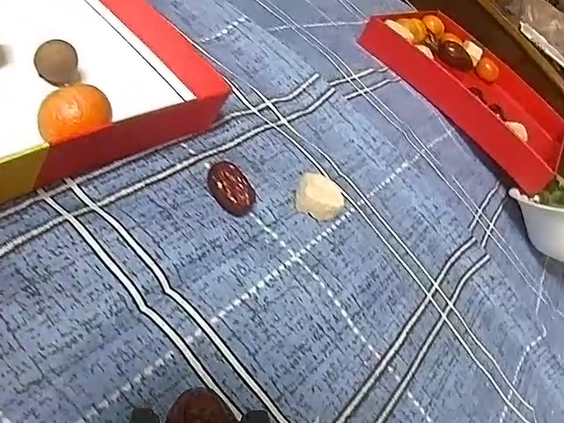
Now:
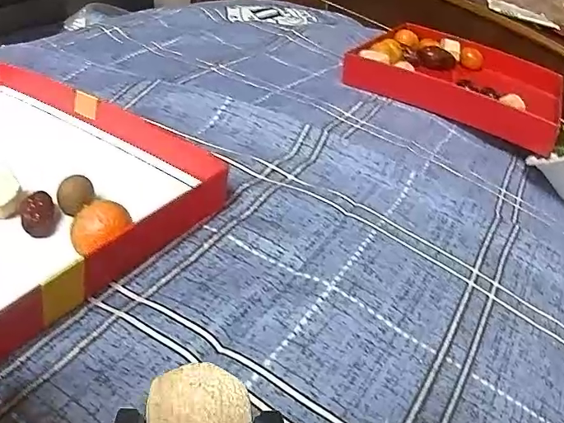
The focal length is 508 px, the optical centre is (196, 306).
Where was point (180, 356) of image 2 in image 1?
[123, 287]
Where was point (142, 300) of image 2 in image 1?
[95, 208]
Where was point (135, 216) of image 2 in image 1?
[116, 113]
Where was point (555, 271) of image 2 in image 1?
[507, 312]
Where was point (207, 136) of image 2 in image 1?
[210, 47]
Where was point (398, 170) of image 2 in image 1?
[392, 154]
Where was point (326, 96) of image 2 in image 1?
[339, 49]
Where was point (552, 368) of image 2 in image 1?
[479, 408]
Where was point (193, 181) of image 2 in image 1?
[186, 93]
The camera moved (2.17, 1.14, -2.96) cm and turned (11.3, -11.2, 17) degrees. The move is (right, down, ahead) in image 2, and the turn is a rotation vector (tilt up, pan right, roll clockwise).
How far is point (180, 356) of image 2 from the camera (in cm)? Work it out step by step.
In image 1: (123, 287)
Lens distortion: small
With the camera's turn undone = (123, 287) rotated by (-11.3, 11.2, -17) degrees = (234, 394)
Disparity in x = 234 - 180 = 54 px
Pixels from centre = 234 - 196 = 38 px
Depth = (focal length * move right - pixels from centre * move ahead) / disparity = (508 * 2.17 - 38 * (-2.96)) / 54 = (1102.36 - (-112.48)) / 54 = 1214.84 / 54 = 22.5 cm
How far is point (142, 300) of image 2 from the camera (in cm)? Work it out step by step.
In image 1: (95, 208)
Lens distortion: small
With the camera's turn undone = (95, 208) rotated by (-11.3, 11.2, -17) degrees = (186, 327)
Disparity in x = 186 - 142 = 44 px
Pixels from centre = 186 - 196 = -10 px
Depth = (focal length * move right - pixels from centre * move ahead) / disparity = (508 * 2.17 - (-10) * (-2.96)) / 44 = (1102.36 - 29.6) / 44 = 1072.76 / 44 = 24.4 cm
